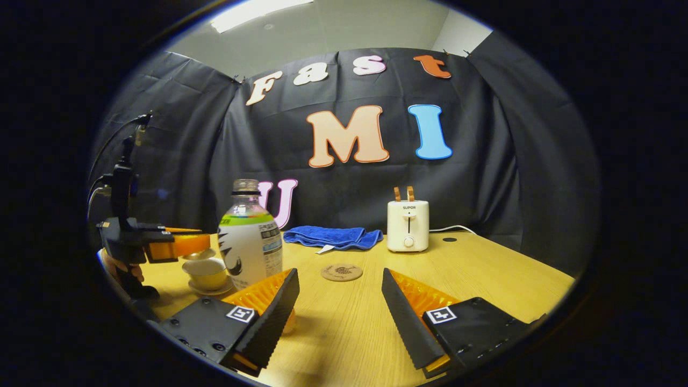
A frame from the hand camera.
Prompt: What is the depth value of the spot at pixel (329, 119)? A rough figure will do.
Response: I'd say 32 inches.

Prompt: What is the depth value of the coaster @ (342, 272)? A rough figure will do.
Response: I'd say 16 inches.

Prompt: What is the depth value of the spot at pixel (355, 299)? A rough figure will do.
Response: I'd say 11 inches.

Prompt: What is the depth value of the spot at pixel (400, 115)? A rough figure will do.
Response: I'd say 29 inches.

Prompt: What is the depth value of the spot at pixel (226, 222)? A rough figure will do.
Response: I'd say 5 inches.

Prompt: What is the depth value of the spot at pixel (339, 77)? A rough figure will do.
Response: I'd say 32 inches.

